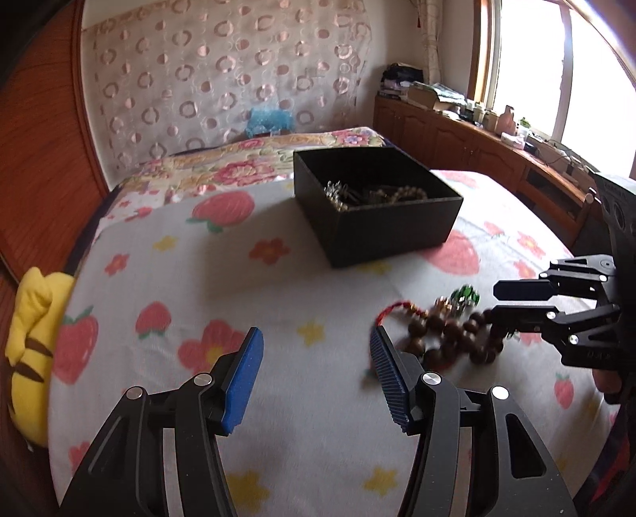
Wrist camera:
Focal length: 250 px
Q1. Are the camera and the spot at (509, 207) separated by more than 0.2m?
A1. Yes.

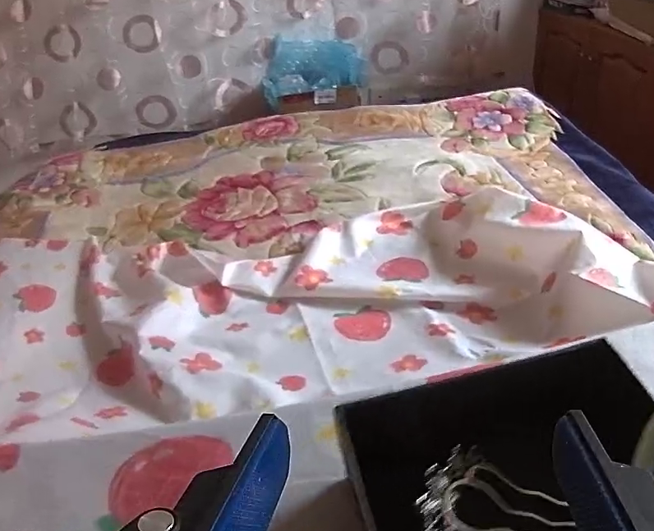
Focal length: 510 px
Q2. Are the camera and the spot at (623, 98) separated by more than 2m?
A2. No.

